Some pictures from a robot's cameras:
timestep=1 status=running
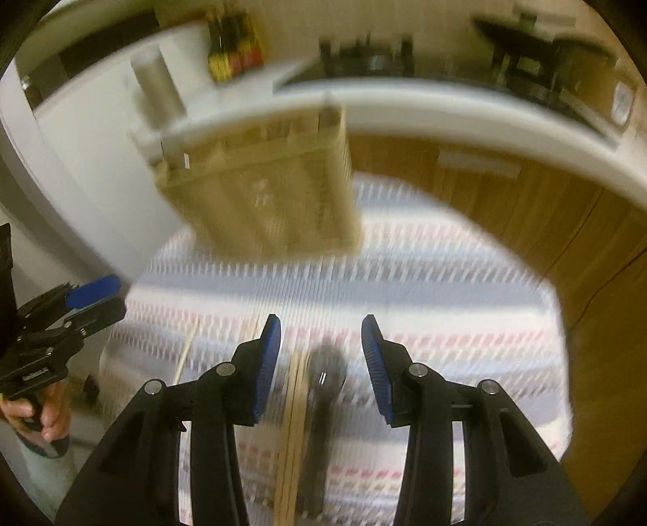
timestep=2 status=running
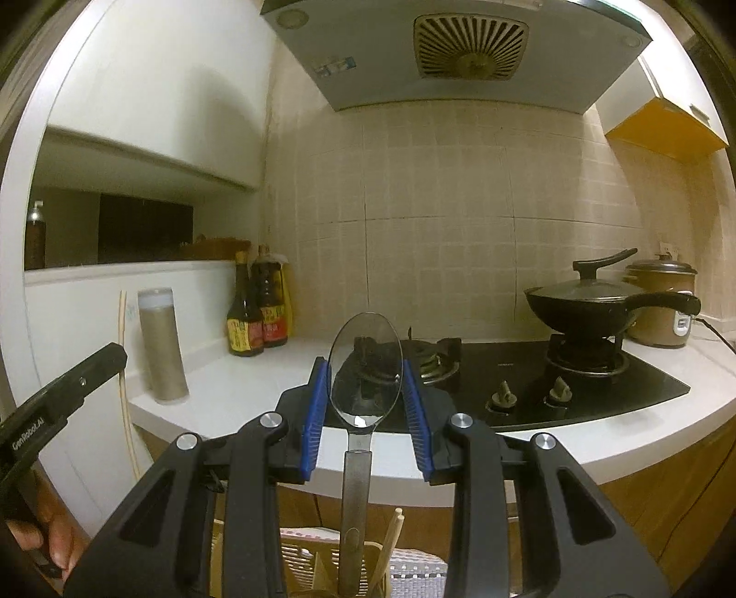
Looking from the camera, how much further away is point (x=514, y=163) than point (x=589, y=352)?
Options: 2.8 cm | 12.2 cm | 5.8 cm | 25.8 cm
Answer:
25.8 cm
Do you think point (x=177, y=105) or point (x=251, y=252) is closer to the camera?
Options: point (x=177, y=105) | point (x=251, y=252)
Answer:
point (x=177, y=105)
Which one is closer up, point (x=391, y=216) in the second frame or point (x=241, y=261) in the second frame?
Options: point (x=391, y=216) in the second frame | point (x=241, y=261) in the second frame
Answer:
point (x=241, y=261) in the second frame
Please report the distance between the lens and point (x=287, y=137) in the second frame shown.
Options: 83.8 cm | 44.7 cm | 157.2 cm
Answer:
83.8 cm
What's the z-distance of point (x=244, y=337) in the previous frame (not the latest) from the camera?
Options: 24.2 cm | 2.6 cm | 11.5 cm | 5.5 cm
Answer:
24.2 cm
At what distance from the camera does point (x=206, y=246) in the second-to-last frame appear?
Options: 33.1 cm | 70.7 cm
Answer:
33.1 cm
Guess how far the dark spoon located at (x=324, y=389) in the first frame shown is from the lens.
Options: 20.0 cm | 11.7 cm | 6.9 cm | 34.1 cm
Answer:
20.0 cm
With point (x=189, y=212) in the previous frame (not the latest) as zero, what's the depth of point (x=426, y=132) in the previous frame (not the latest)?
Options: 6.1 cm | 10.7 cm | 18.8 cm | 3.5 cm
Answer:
6.1 cm
